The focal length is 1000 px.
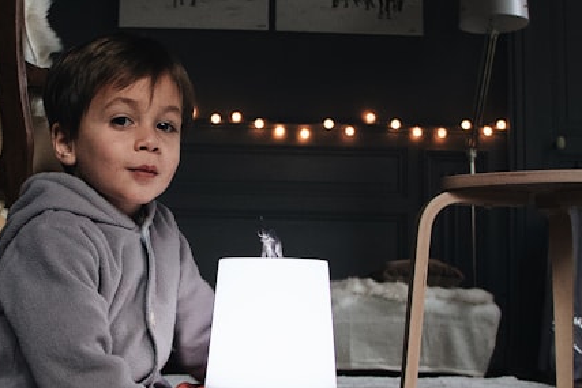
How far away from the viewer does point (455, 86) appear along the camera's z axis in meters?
4.89

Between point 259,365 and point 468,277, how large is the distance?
362cm

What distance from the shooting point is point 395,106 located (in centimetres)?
483

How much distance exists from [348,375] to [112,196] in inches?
110

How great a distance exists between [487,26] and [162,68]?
3471mm

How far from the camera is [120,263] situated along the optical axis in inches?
48.7

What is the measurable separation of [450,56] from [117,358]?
4.02 meters

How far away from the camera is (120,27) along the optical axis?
4.69 m

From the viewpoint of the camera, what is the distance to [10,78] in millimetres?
1703

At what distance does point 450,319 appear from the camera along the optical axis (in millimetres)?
3907

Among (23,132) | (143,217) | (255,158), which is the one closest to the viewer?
(143,217)

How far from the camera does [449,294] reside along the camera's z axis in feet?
12.8

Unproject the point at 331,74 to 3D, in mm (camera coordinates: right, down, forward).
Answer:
(186, -567, 4813)

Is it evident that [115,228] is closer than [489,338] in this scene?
Yes

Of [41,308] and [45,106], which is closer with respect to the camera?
[41,308]

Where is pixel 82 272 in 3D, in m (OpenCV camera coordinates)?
(-0.24, 0.09, 1.14)

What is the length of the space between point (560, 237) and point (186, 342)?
99 centimetres

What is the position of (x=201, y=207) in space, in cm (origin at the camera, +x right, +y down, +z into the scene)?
(-42, 6, 460)

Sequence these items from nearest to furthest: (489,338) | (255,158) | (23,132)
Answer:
(23,132) → (489,338) → (255,158)

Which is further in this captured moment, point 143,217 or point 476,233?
point 476,233

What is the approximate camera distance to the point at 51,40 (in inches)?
79.3

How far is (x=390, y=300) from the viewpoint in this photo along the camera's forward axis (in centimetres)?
395

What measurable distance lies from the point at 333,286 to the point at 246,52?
1357 millimetres
